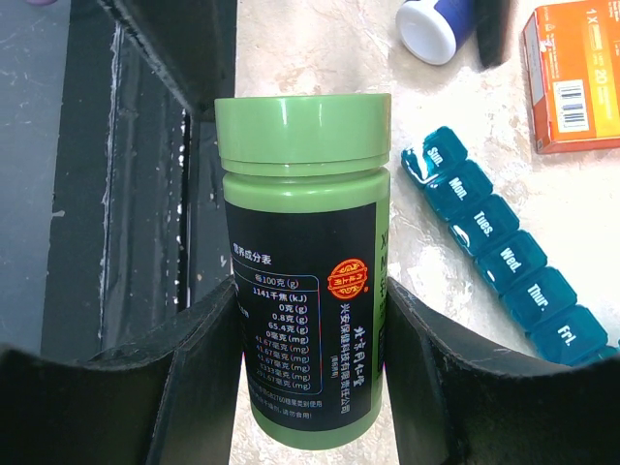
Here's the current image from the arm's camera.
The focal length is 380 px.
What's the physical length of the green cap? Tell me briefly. Best guess, 1.8 in.
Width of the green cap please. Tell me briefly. Around 0.7 in across.
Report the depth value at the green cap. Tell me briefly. Roughly 3.5 in from the viewpoint.
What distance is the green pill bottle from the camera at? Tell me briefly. Roughly 3.7 in.
